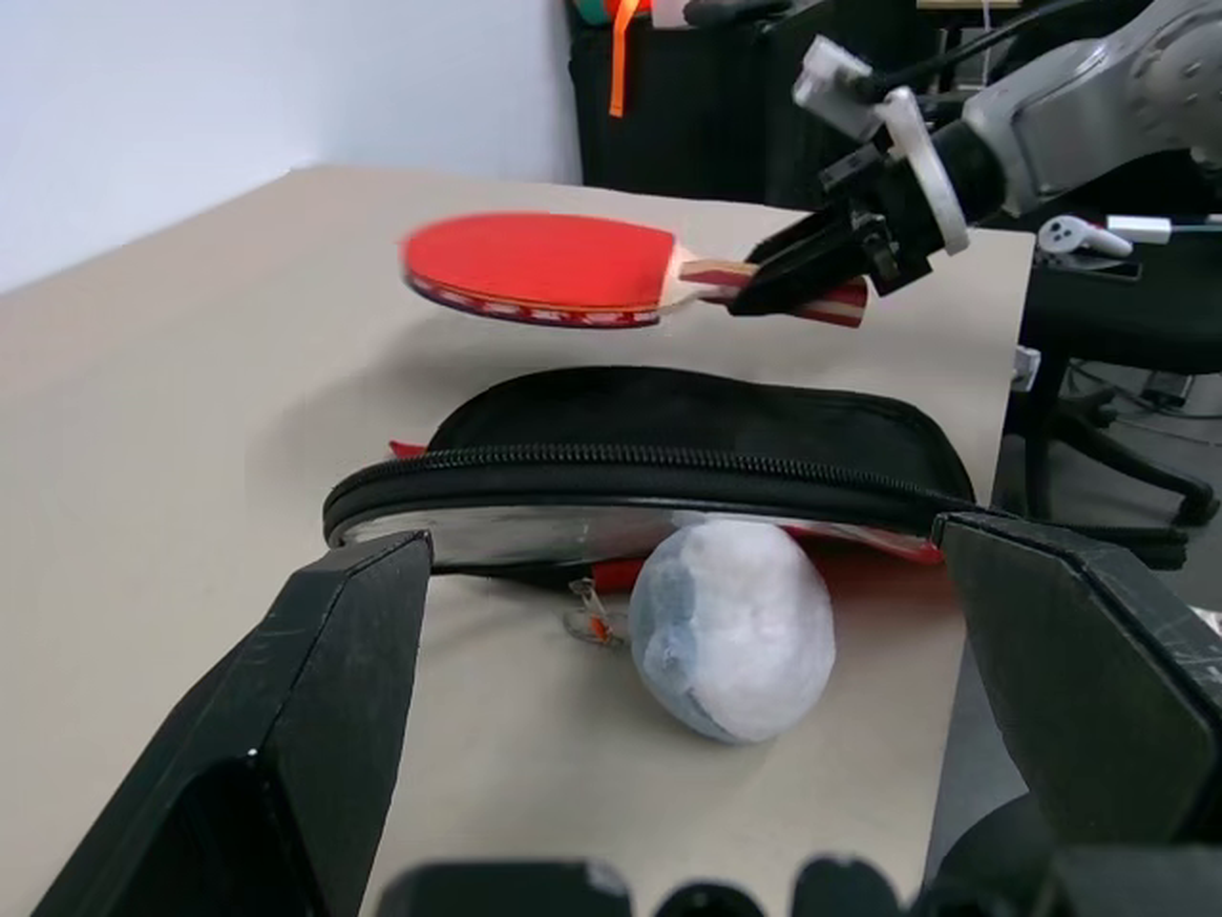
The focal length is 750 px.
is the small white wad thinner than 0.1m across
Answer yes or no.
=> Yes.
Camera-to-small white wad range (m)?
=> 0.211m.
